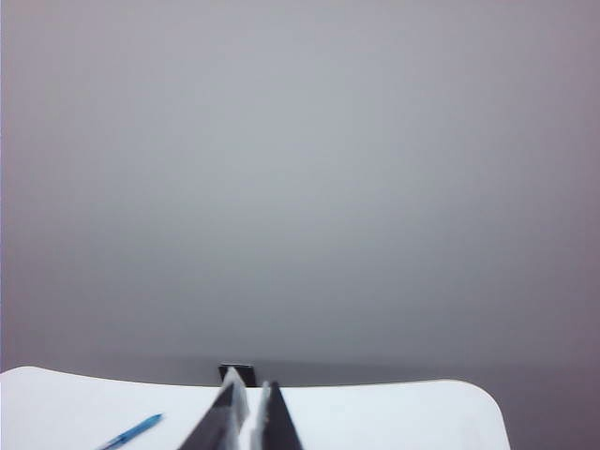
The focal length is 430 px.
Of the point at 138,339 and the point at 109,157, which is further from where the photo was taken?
the point at 138,339

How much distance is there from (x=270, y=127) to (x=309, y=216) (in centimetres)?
18.1

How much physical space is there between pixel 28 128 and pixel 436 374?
1.01m

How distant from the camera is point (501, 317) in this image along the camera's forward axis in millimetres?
803

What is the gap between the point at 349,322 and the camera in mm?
893

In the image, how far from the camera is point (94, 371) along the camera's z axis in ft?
3.82

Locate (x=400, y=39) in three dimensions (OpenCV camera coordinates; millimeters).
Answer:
(149, -286, 667)

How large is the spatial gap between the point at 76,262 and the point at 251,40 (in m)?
0.69

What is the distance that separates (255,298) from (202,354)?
0.23 m

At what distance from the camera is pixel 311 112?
74.4 centimetres

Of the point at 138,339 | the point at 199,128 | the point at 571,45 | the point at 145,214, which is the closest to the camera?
the point at 571,45

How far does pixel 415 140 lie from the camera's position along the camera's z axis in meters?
0.72

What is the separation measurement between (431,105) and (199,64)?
0.41m

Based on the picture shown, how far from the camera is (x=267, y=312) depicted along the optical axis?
937 mm

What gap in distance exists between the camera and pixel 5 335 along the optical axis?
47.41 inches

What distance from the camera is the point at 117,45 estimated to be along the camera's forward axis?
0.79 m

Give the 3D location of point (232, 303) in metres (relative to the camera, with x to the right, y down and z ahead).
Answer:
(-0.162, 0.178, 0.953)

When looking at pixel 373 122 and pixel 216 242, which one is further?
pixel 216 242

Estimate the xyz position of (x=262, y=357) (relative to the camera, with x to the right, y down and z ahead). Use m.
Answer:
(-0.098, 0.311, 0.989)

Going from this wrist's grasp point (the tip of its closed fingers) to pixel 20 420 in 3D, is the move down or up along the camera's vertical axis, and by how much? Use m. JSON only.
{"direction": "down", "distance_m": 0.223}

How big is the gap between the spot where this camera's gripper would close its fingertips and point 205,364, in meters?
1.03

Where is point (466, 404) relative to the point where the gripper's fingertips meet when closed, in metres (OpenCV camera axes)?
(0.191, 0.168, 0.390)

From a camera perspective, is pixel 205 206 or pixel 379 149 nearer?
pixel 379 149

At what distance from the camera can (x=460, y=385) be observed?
51.2 centimetres

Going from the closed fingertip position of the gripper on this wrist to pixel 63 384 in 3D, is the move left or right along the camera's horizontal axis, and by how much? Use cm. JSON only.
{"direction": "left", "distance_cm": 34.3}

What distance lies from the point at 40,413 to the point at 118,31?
641 mm

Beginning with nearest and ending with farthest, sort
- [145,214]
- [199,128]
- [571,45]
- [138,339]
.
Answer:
1. [571,45]
2. [199,128]
3. [145,214]
4. [138,339]
